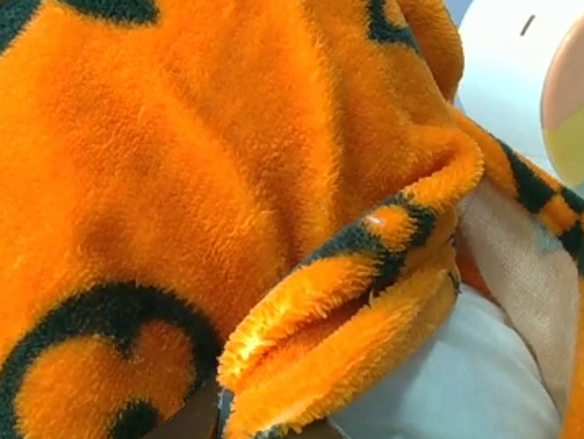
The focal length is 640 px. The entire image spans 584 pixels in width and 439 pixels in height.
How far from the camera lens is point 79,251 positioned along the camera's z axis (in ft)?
0.455

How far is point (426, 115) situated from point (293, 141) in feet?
0.127

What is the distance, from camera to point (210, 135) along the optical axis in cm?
15.0

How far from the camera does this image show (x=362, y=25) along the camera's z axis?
166mm

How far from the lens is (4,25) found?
15.5 cm

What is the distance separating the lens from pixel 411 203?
143mm

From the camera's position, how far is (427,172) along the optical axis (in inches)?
6.30

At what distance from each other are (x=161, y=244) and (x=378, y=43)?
7.5 cm

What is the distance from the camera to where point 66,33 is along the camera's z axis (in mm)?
153

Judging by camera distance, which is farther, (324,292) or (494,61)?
(494,61)

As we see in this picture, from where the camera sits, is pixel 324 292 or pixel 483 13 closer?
pixel 324 292

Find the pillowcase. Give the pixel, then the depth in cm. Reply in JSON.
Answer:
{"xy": [314, 326], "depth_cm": 12.2}

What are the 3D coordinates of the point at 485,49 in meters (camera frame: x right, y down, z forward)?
(0.202, -0.175, 0.690)

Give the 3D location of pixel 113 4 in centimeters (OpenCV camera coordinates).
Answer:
(-4.2, -5.0, 15.6)

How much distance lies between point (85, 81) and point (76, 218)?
0.108 feet

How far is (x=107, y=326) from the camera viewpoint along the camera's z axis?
0.136 meters

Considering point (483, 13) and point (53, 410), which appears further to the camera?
point (483, 13)

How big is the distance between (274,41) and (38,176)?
0.063m
